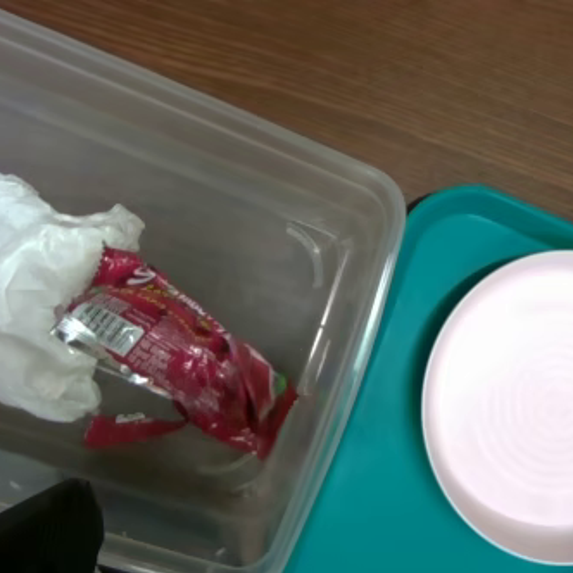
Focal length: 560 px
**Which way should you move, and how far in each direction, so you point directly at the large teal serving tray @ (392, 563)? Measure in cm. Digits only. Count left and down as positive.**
-1.4, 20.8

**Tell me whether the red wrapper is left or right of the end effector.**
left

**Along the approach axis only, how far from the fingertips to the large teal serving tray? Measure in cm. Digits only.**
16.2

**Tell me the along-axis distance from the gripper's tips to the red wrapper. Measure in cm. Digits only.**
15.2

